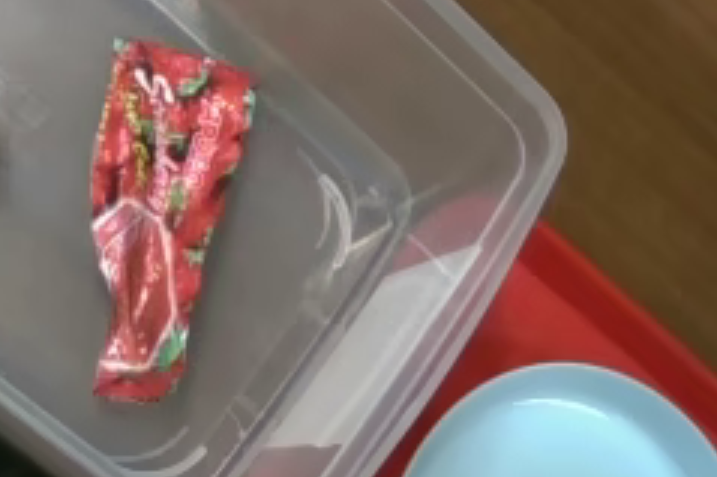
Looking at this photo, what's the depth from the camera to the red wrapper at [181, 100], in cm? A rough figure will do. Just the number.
36
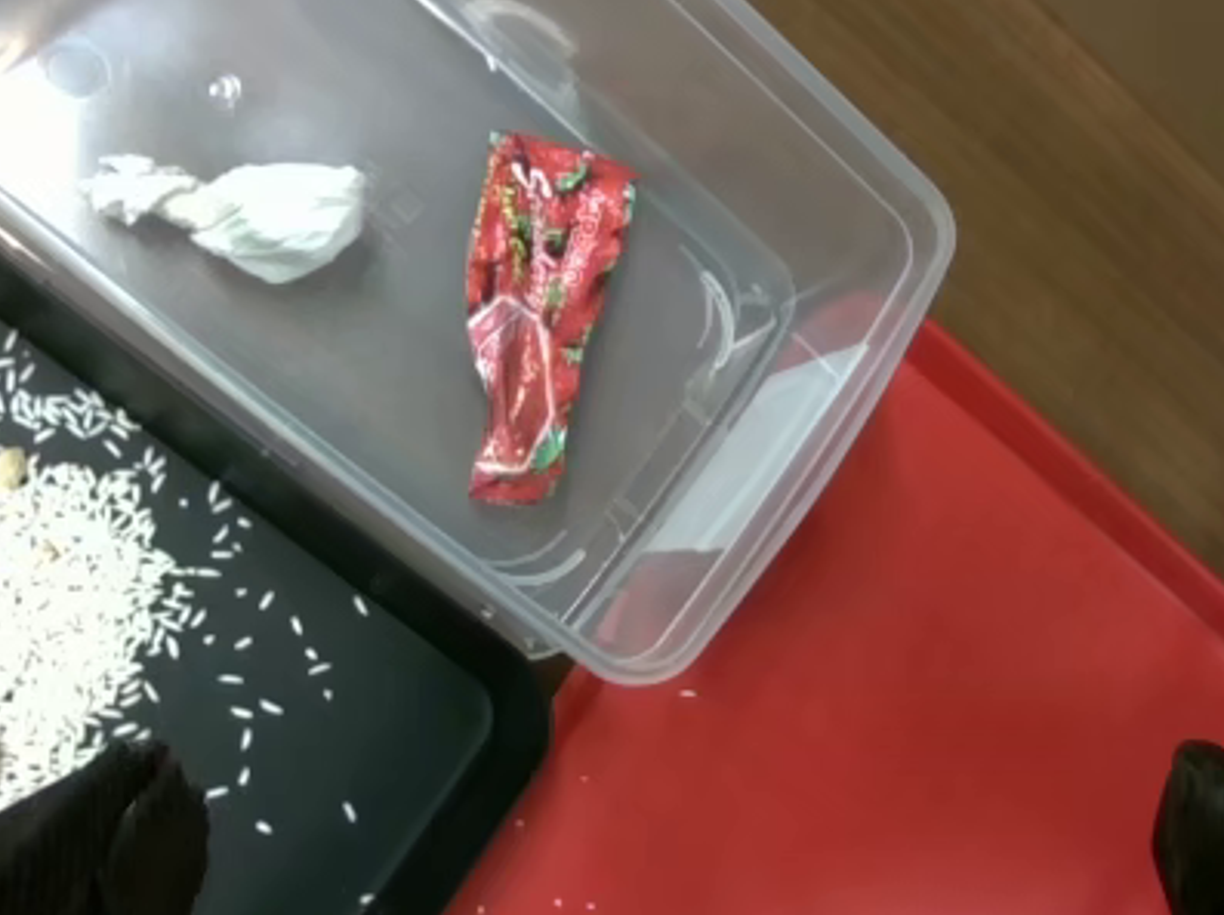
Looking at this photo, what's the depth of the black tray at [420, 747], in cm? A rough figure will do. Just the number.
32
